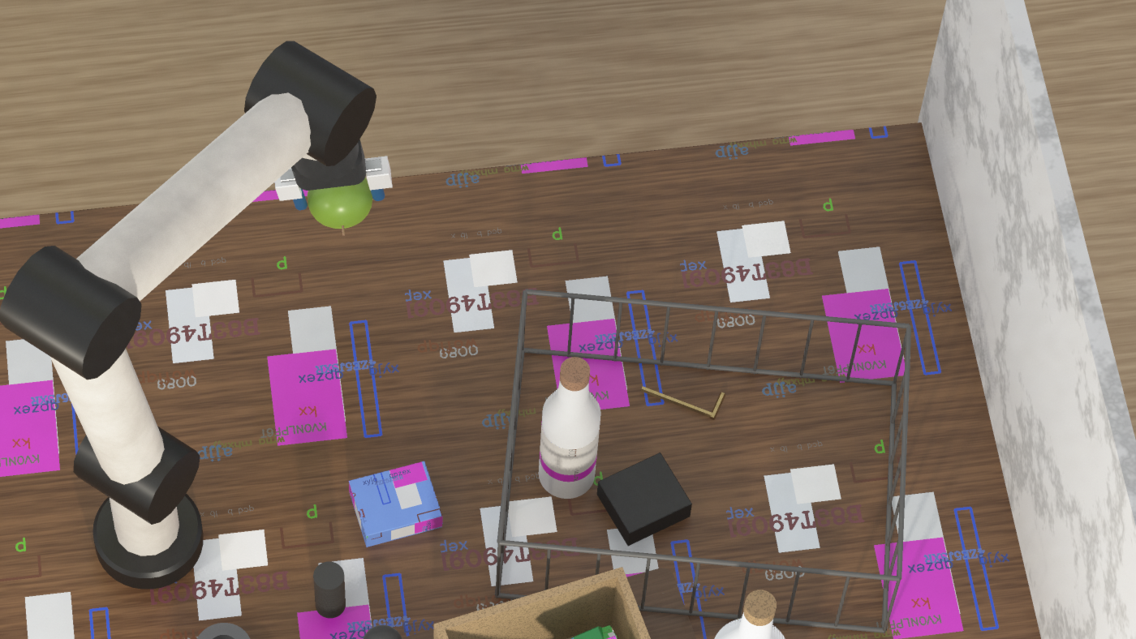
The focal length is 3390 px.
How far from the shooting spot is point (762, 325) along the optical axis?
140.63 inches

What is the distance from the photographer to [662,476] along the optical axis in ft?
11.696

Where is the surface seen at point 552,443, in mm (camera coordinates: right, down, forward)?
(-16, 128, 3488)

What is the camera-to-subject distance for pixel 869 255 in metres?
3.744

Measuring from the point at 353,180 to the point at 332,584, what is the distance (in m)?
0.415

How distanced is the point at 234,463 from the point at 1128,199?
1.613 meters

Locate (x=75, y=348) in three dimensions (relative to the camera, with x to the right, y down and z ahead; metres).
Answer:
(-0.433, 0.025, 2.986)

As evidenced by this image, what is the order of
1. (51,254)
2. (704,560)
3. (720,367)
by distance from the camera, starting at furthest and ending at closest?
(720,367)
(704,560)
(51,254)

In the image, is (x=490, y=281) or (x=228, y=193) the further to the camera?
(x=490, y=281)

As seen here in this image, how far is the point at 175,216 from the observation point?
307.5 cm

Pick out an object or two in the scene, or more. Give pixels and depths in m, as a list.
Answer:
- bottle [570, 433]: 3.459 m

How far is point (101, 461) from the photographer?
130.66 inches

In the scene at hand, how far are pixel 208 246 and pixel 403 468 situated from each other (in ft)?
1.181

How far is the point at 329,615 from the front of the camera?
3.502 meters

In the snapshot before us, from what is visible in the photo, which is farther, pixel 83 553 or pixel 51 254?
pixel 83 553

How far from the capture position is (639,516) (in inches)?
139.40

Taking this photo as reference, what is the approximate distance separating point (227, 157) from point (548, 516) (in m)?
0.645

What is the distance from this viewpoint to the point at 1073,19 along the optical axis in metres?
4.841
